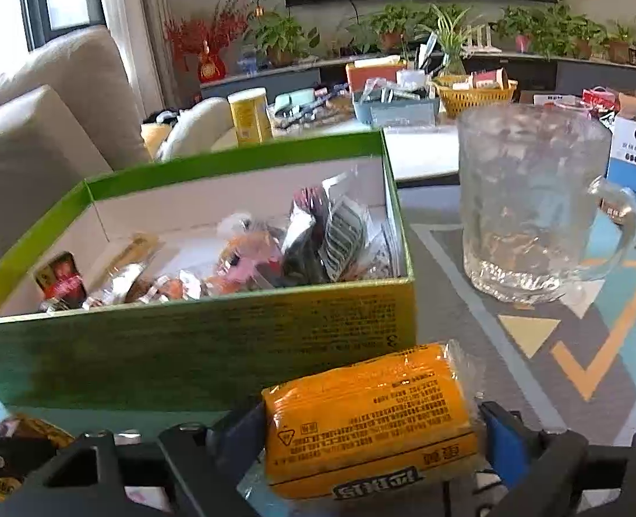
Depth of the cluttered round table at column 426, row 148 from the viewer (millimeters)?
746mm.
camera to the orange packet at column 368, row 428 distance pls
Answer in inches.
4.6in.
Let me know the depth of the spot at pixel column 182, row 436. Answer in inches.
3.4in.
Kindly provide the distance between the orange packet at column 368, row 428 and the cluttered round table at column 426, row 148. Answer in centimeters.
69.9cm.
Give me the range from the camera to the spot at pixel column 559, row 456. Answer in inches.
2.7in.
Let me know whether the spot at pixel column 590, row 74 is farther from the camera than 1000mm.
Yes.
